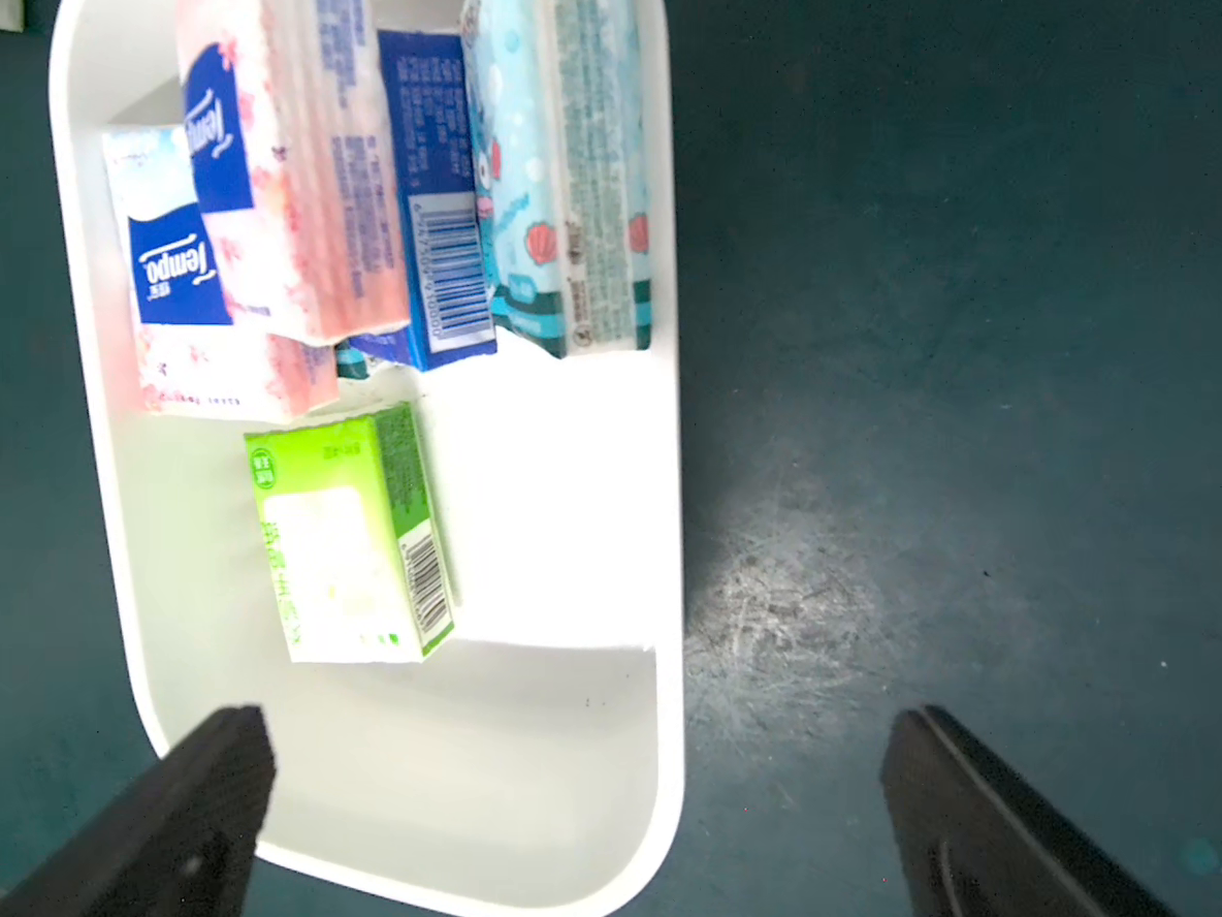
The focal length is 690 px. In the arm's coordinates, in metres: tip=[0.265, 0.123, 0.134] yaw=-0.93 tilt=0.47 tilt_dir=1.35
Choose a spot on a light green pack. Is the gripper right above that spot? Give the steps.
Light green pack: pixel (338, 476)
Going straight down, the gripper lands at: (671, 572)
Error right in the image ≈ -0.108 m
Error up in the image ≈ 0.004 m
Image right, in the arm's axes = (cos(yaw), sin(yaw)) = (cos(-0.93), sin(-0.93)) = (0.598, -0.802)
Image up, in the arm's axes = (-sin(yaw), cos(yaw)) = (0.802, 0.598)
Move = error right × image right + error up × image up = -0.108 × (0.598, -0.802) + 0.004 × (0.802, 0.598) = (-0.061, 0.089) m
Goal = tip + move = (0.265, 0.123) + (-0.061, 0.089) = (0.204, 0.212) m
Length of the move = √((-0.061)² + 0.089²) = 0.108 m
Lined up (within 0.02 m)? 0.108 ≥ 0.02, so no
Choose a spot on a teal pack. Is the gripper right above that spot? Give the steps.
Teal pack: pixel (551, 11)
Going straight down, the gripper lands at: (671, 572)
Error right in the image ≈ -0.020 m
Error up in the image ≈ 0.106 m
Image right, in the arm's axes = (cos(yaw), sin(yaw)) = (cos(-0.93), sin(-0.93)) = (0.598, -0.802)
Image up, in the arm's axes = (-sin(yaw), cos(yaw)) = (0.802, 0.598)
Move = error right × image right + error up × image up = -0.020 × (0.598, -0.802) + 0.106 × (0.802, 0.598) = (0.073, 0.079) m
Goal = tip + move = (0.265, 0.123) + (0.073, 0.079) = (0.338, 0.202) m
Length of the move = √(0.073² + 0.079²) = 0.108 m
Lined up (within 0.02 m)? 0.108 ≥ 0.02, so no
